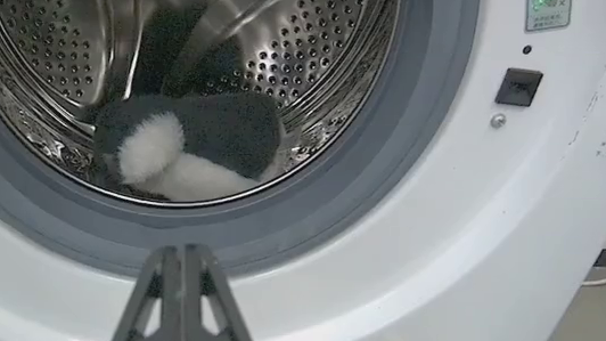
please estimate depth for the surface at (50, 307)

That's 39 cm.

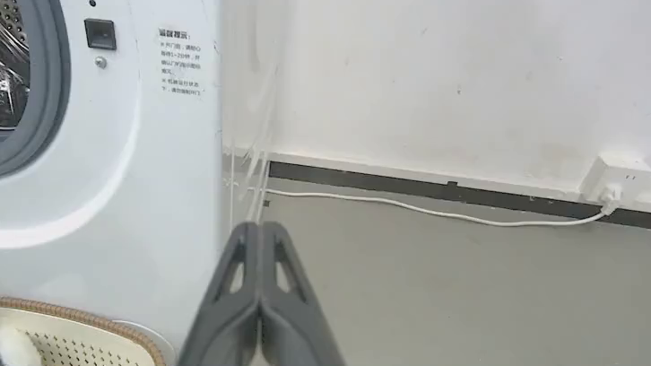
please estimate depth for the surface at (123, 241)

That's 41 cm.

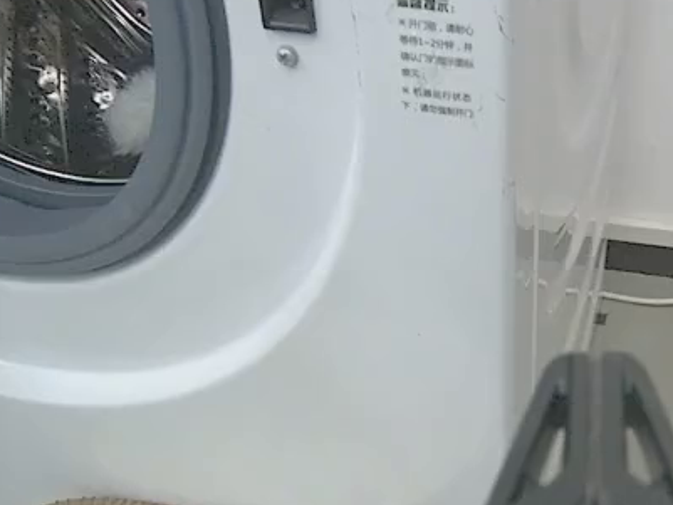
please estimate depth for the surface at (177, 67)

That's 40 cm.

